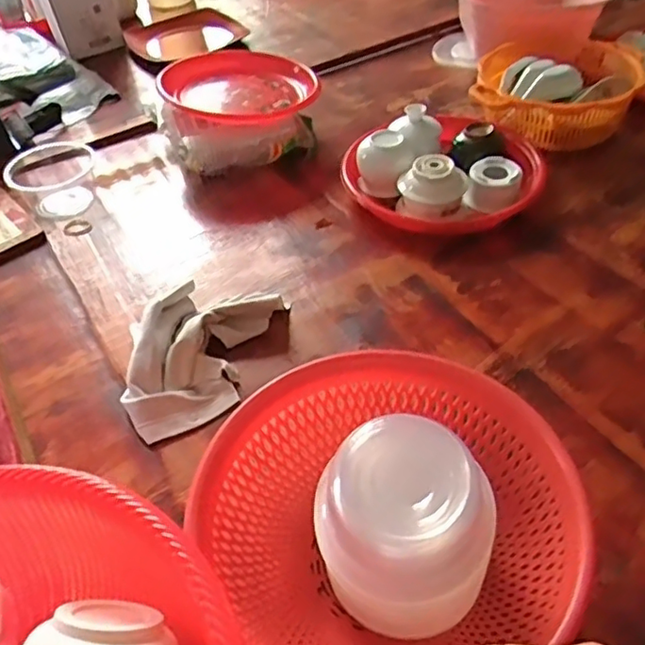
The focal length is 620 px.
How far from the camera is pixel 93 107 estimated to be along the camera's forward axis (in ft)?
3.28

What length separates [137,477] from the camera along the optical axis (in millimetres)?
551

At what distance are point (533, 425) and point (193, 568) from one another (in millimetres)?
253

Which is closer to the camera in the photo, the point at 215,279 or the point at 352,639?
the point at 352,639

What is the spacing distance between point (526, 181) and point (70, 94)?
0.73 meters

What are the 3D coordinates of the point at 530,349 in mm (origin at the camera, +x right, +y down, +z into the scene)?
(203, 26, 607)

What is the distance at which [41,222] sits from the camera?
79.7 cm

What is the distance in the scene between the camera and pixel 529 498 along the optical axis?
45.6 cm

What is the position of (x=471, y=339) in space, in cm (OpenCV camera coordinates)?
(15.0, 1.8, 62.6)

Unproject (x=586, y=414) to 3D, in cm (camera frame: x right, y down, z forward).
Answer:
(23.4, 8.2, 55.2)

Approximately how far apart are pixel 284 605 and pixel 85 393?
0.971 feet

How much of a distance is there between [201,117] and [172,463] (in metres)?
0.49

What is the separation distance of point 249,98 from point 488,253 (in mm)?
428

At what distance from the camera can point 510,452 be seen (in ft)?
1.55

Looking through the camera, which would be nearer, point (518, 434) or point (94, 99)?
point (518, 434)

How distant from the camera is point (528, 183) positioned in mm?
776

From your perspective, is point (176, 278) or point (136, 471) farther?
point (176, 278)

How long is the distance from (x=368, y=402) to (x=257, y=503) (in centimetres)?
12.0

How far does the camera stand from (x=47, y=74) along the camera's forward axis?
1.04 metres

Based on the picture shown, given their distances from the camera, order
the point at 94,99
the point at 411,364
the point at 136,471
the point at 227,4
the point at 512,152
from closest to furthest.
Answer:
the point at 411,364, the point at 136,471, the point at 512,152, the point at 94,99, the point at 227,4

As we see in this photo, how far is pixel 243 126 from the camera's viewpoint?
2.750 ft

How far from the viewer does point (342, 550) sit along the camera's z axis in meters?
0.38

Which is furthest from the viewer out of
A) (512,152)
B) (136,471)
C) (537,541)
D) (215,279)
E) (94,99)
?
(94,99)
